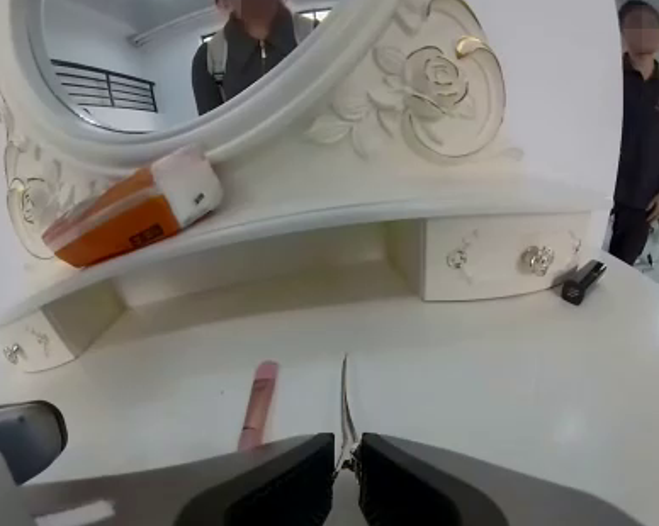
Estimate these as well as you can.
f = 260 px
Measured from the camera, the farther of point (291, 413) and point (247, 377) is point (247, 377).
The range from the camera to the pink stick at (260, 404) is 136 mm.
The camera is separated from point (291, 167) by 265 mm.
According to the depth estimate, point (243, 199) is 271 mm from the camera.
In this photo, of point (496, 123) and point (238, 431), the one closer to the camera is point (238, 431).
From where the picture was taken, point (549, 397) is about 101 mm away.
